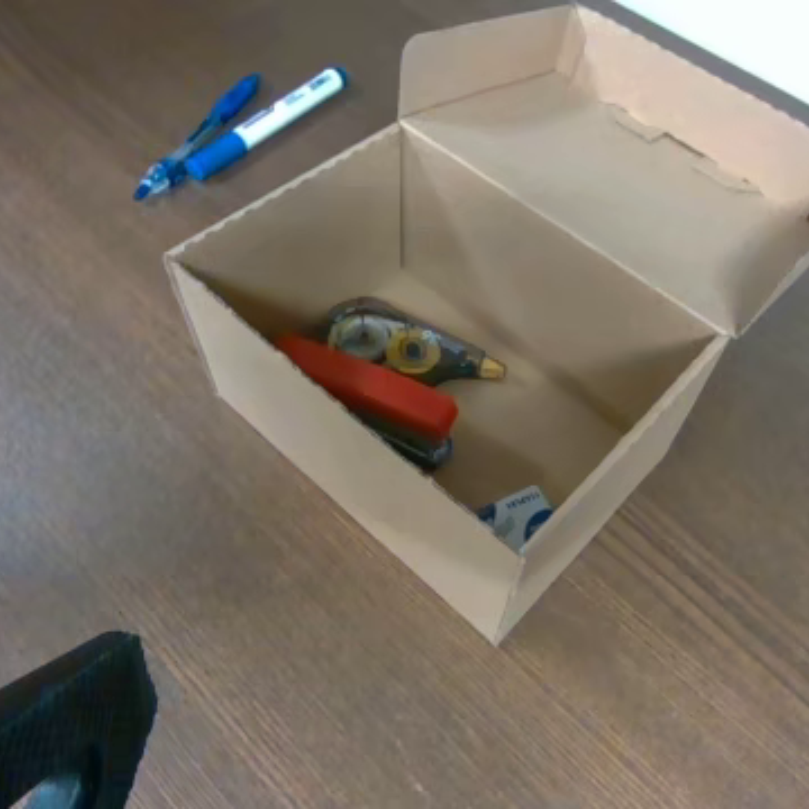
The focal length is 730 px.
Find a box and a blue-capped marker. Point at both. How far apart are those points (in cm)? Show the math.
Box: pixel (585, 210), depth ≈ 34.0 cm
Blue-capped marker: pixel (261, 126), depth ≈ 47.8 cm
Difference across the image ≈ 21.7 cm
Depth difference = 47.8 − 34.0 = 13.8 cm
Straight-line distance = √(difference across the image² + depth difference²) = √(21.7² + 13.8²) = 25.7 cm
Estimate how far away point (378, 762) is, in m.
0.288
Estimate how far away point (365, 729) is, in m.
0.295
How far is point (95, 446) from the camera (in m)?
0.353
